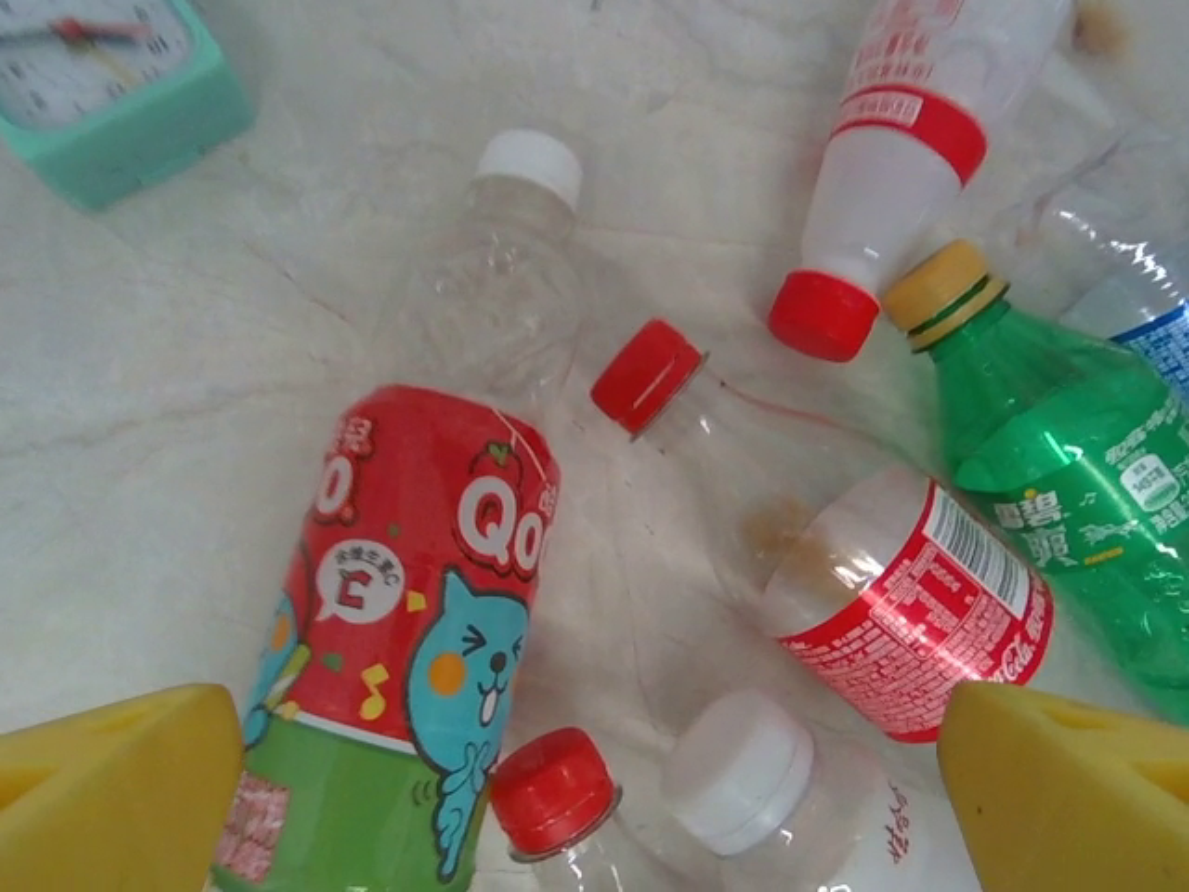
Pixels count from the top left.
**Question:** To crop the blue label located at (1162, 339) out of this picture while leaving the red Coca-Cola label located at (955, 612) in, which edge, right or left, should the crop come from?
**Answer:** right

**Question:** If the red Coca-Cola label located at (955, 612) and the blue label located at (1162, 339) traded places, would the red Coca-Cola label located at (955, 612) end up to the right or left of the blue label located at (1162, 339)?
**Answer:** right

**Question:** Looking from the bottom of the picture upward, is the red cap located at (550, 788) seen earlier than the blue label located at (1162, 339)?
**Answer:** yes

